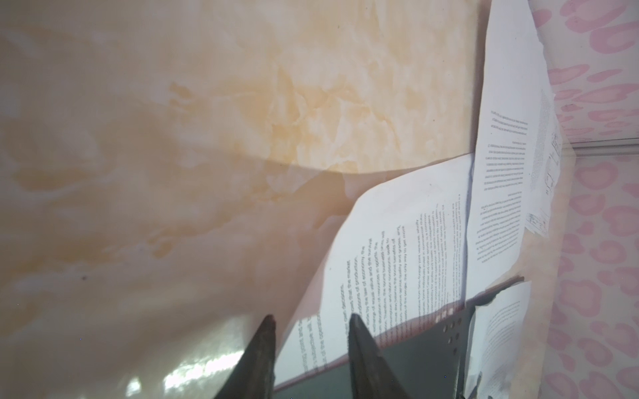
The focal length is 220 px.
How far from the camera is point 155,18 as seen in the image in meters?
0.07

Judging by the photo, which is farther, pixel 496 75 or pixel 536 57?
pixel 536 57

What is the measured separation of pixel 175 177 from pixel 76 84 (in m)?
0.04

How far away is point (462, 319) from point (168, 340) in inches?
10.83

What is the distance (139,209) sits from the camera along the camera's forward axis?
7.7cm

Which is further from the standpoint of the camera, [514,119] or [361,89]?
[514,119]

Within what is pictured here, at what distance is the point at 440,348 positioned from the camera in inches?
8.39

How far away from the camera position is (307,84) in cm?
11.0

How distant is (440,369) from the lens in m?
0.22

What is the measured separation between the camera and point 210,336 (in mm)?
95

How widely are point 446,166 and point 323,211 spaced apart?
0.14 m

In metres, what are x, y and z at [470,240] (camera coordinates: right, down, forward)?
(0.172, 0.042, 0.243)

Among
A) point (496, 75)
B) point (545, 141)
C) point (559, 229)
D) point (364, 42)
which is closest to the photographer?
point (364, 42)

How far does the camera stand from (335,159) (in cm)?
12.6

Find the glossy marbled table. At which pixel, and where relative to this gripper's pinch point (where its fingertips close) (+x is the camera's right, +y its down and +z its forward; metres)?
(207, 138), offset (-0.040, -0.073, -0.007)

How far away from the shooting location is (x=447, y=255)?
216mm

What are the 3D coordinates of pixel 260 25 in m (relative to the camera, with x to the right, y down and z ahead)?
(-0.022, -0.069, 0.095)

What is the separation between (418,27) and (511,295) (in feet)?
1.27
